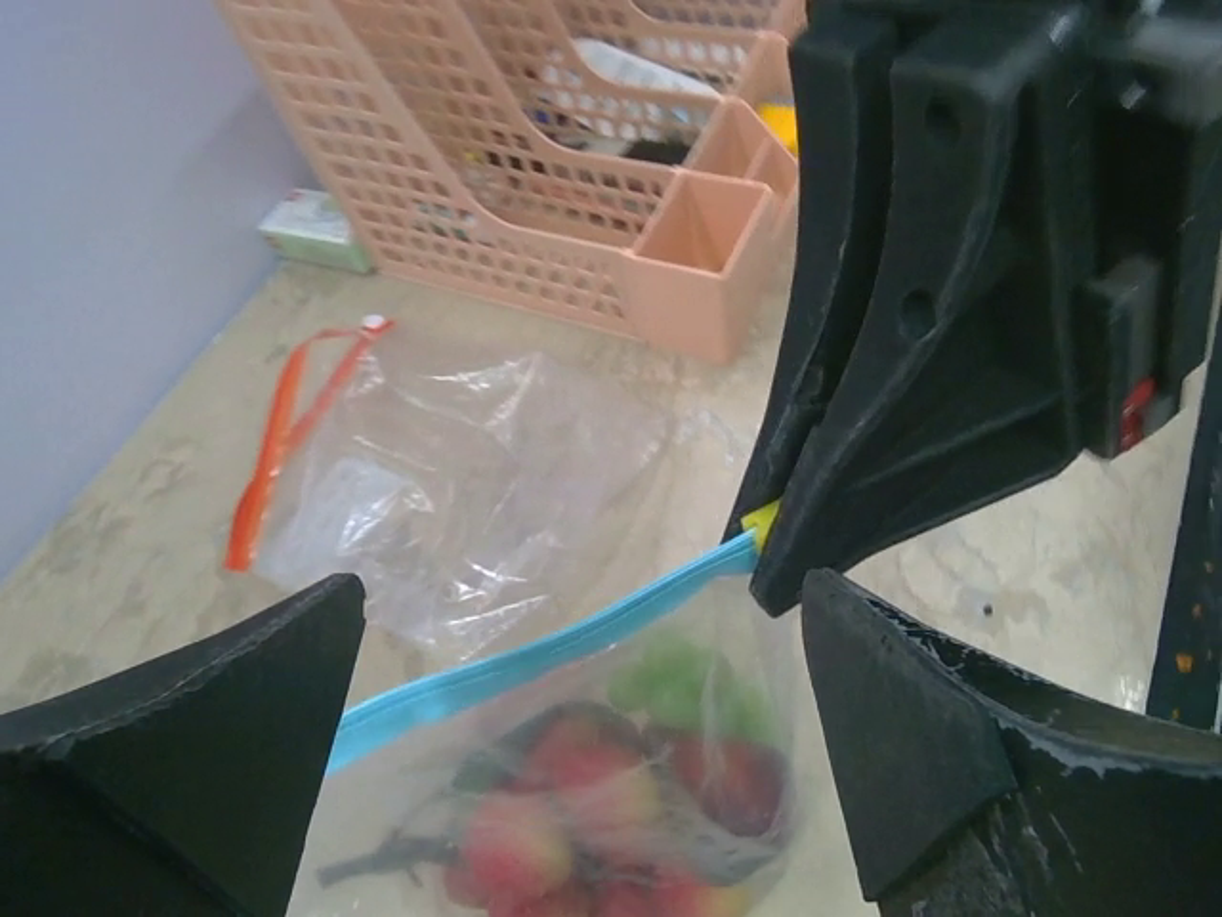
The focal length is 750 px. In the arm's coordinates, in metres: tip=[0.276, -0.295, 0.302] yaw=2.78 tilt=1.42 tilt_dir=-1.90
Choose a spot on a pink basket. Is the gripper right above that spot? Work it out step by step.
Pink basket: pixel (358, 77)
Going straight down, the gripper lands at: (603, 630)
Error right in the picture ≈ -0.164 m
Error up in the picture ≈ 0.377 m
Picture right, in the arm's axes = (cos(yaw), sin(yaw)) = (cos(2.78), sin(2.78)) = (-0.935, 0.354)
Picture up, in the arm's axes = (-sin(yaw), cos(yaw)) = (-0.354, -0.935)
Move = error right · picture right + error up · picture up = -0.164 · (-0.935, 0.354) + 0.377 · (-0.354, -0.935) = (0.020, -0.411) m
New position = tip + move = (0.276, -0.295) + (0.020, -0.411) = (0.296, -0.706) m
Length of the move = √(0.020² + (-0.411)²) = 0.411 m
Lined up (within 0.02 m)? 0.411 ≥ 0.02, so no
